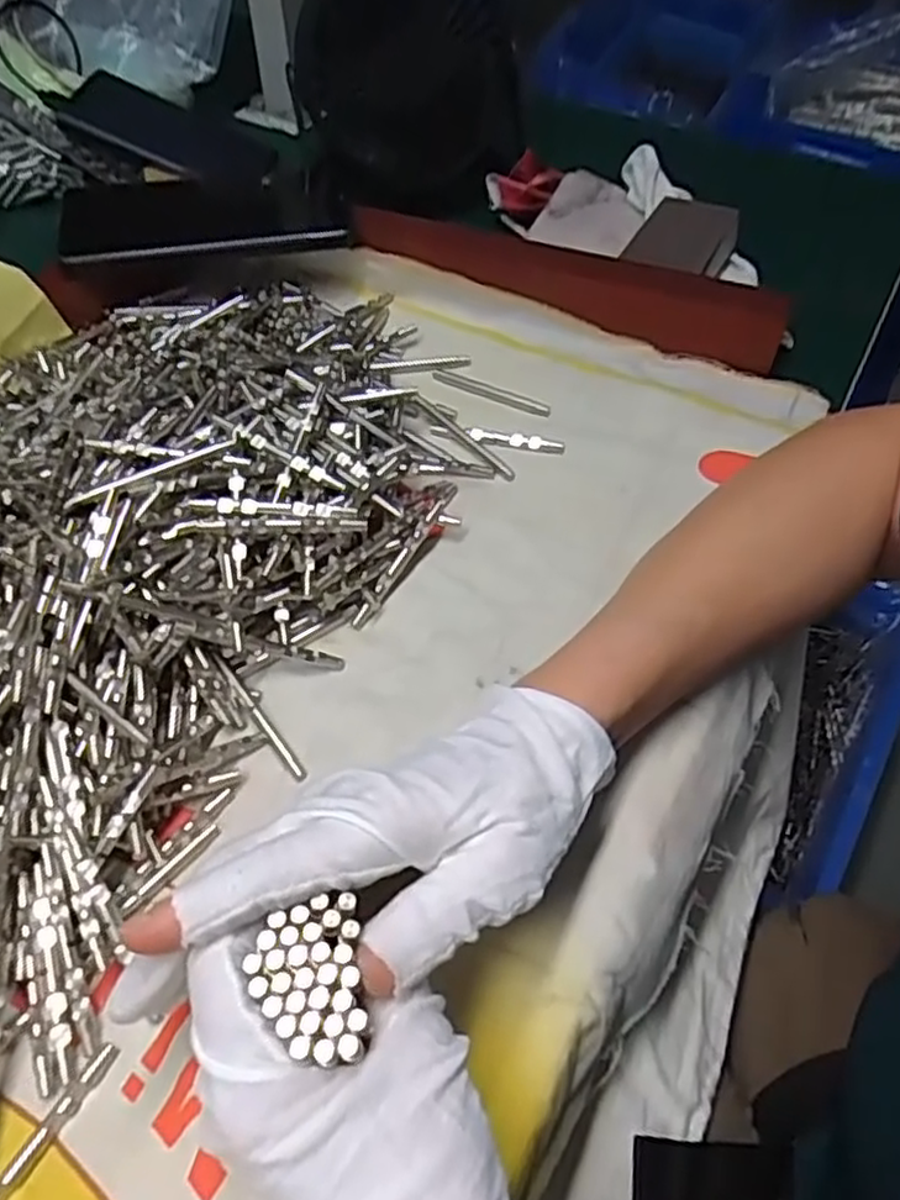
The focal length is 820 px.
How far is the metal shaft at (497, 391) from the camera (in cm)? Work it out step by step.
Edges: (431, 371), (550, 413)
True span ≈ 6.8 cm
Span in the image = sqrt((550 - 431)^2 + (413 - 371)^2) = 126 px
Depth = focal length * true span / span in the image = 820 * 6.8 / 126 = 44.3 cm
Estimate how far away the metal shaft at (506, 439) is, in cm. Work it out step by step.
Edges: (429, 429), (564, 448)
True span ≈ 7.0 cm
Span in the image = sqrt((564 - 429)^2 + (448 - 429)^2) = 136 px
Depth = focal length * true span / span in the image = 820 * 7.0 / 136 = 42.2 cm
